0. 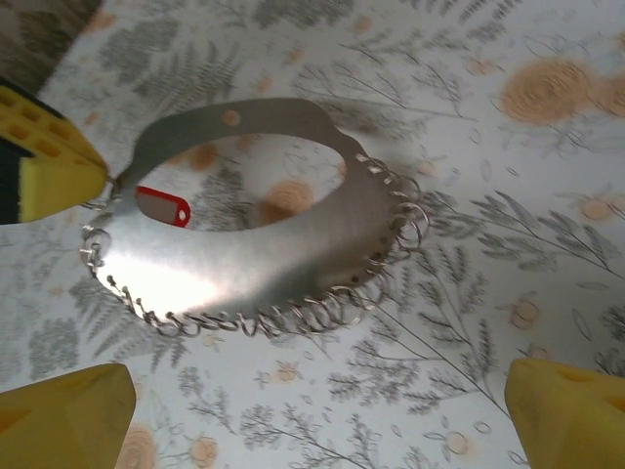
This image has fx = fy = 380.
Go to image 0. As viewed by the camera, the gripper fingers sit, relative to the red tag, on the right.
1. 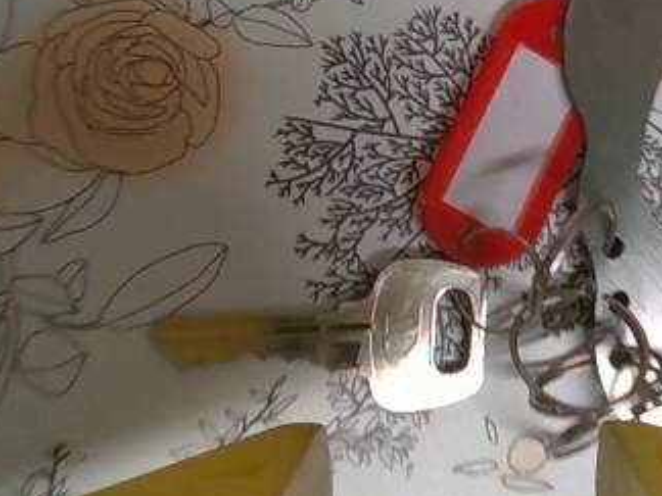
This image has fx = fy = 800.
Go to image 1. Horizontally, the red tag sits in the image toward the right.
